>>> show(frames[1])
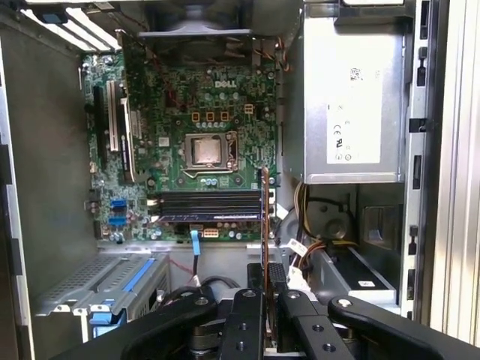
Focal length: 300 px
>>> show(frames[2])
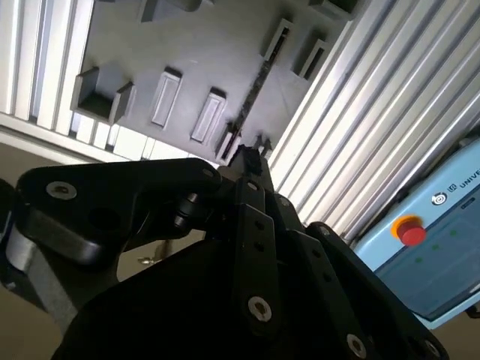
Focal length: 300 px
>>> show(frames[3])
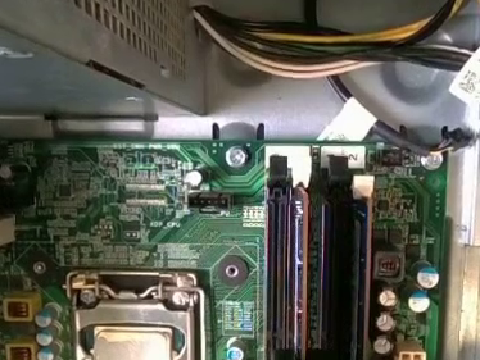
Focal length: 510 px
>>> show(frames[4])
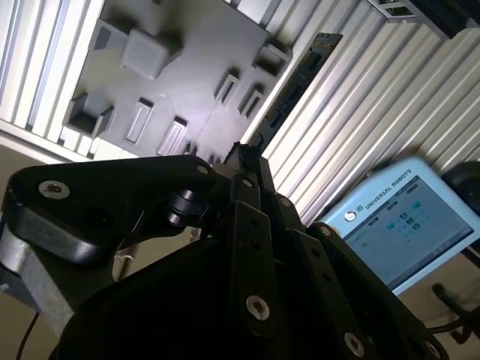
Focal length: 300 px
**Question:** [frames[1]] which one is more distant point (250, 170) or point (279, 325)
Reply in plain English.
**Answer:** Comparing point (250, 170) with point (279, 325), the object at greater depth is point (250, 170).

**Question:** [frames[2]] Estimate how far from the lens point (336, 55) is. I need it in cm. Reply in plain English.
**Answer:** The camera sees point (336, 55) at a depth of 28.8 cm.

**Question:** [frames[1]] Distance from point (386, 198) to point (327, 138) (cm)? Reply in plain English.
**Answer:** Going straight from point (327, 138) to point (386, 198) covers 8.8 cm.

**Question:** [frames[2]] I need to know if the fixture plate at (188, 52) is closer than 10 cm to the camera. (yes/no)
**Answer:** No.

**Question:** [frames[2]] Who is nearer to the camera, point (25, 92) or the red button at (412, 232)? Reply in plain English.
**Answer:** Of the two, point (25, 92) and the red button at (412, 232), the one nearest the camera is point (25, 92).

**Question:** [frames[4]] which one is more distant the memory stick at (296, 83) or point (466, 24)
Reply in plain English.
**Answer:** Given the memory stick at (296, 83) and point (466, 24), the farther one from the lens is point (466, 24).

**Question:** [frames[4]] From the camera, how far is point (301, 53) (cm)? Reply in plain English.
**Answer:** Point (301, 53) is at a depth of 35.7 cm.

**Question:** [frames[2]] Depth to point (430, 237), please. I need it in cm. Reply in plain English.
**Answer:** Point (430, 237) appears at a camera distance of 37.2 cm.

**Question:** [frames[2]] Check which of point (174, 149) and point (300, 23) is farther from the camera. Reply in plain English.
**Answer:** Between point (174, 149) and point (300, 23), the greater distance from the camera belongs to point (174, 149).

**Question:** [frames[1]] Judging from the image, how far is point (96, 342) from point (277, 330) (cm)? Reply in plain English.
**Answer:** Measured in 3D, the distance from point (96, 342) to point (277, 330) is 6.5 cm.

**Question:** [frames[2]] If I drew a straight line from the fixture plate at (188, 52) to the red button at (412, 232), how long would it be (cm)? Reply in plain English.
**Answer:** The real-world distance between the fixture plate at (188, 52) and the red button at (412, 232) is approximately 31.0 cm.

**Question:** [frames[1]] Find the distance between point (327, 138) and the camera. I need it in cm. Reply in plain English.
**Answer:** The image puts point (327, 138) at a depth of 23.7 cm.

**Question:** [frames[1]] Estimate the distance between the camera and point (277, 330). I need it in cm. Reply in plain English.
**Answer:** Point (277, 330) appears at a camera distance of 11.4 cm.

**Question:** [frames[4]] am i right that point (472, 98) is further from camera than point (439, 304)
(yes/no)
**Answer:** No.

